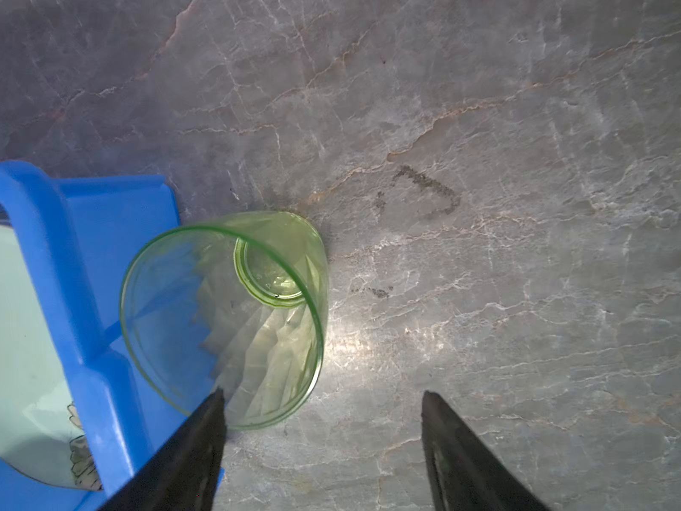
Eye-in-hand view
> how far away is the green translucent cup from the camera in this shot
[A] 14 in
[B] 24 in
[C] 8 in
C
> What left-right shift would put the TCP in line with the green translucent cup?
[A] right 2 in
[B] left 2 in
B
